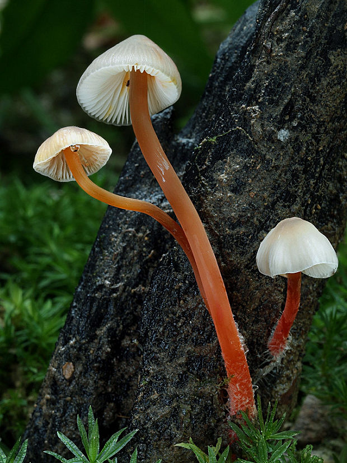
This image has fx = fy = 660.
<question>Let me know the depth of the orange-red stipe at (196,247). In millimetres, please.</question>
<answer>Estimated at 123mm.</answer>
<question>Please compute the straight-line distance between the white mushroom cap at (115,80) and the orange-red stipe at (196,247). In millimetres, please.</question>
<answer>About 40mm.</answer>
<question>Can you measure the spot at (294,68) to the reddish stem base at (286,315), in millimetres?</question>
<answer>49mm or so.</answer>
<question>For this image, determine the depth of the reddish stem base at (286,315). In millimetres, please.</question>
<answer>Close to 129mm.</answer>
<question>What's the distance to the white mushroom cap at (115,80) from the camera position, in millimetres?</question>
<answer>136mm or so.</answer>
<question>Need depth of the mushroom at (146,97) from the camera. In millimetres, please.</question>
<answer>Maybe 128mm.</answer>
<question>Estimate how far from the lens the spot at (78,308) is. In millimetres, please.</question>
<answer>It's about 149mm away.</answer>
